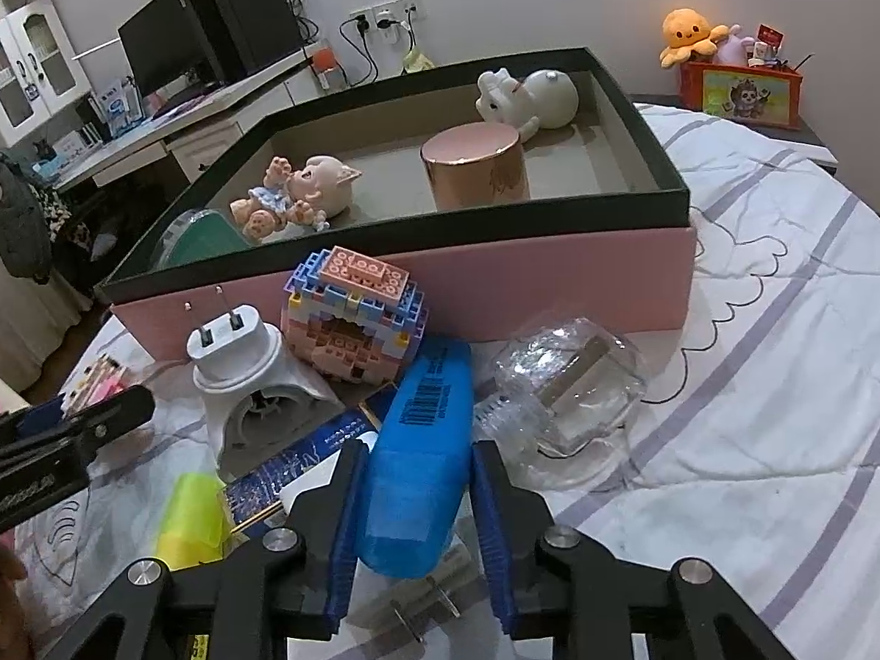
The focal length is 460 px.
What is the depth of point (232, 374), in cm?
14.6
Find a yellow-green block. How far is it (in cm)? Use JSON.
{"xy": [190, 518], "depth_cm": 13.5}
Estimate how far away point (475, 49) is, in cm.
115.4
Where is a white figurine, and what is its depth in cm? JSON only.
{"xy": [529, 102], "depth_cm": 26.5}
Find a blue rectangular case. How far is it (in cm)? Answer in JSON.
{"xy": [422, 463], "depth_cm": 10.8}
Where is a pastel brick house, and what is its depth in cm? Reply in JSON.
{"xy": [356, 316], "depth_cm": 14.7}
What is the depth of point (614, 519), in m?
0.116
